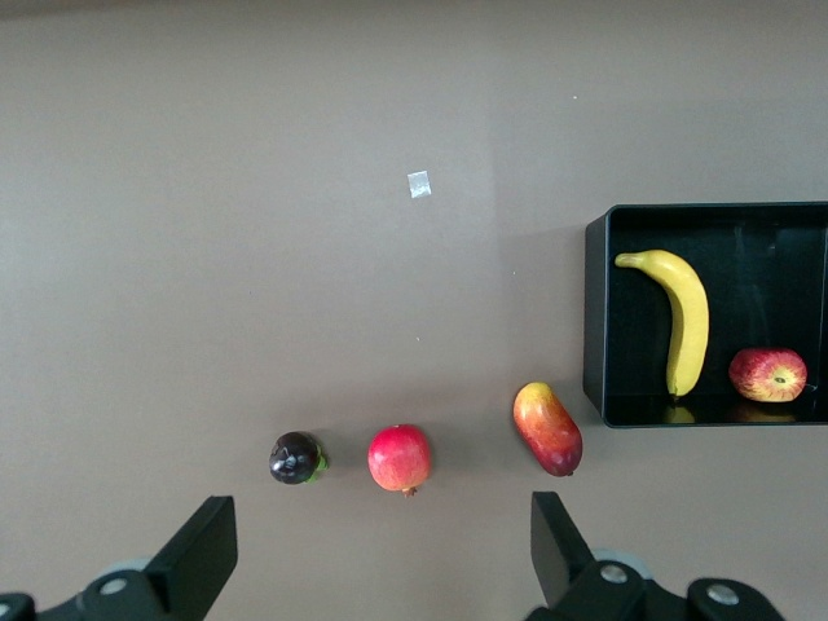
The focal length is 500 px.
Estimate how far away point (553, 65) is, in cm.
60.3
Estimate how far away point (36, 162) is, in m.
0.623
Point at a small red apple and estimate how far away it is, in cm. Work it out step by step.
Position in the image: (766, 374)
Opposite edges: (767, 347), (767, 401)
Size in pixels = 401 - 347 = 54 px
Actual size ≈ 6.4 cm
Depth = focal length · actual size / size in pixels = 500 · 6.4 / 54 = 59.3 cm
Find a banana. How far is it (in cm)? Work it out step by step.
Position in the image: (682, 285)
Opposite edges: (649, 250), (699, 372)
Size in pixels = √((699 - 649)² + (372 - 250)²) = 132 px
Actual size ≈ 16.1 cm
Depth = focal length · actual size / size in pixels = 500 · 16.1 / 132 = 61.0 cm
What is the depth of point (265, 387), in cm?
64.7
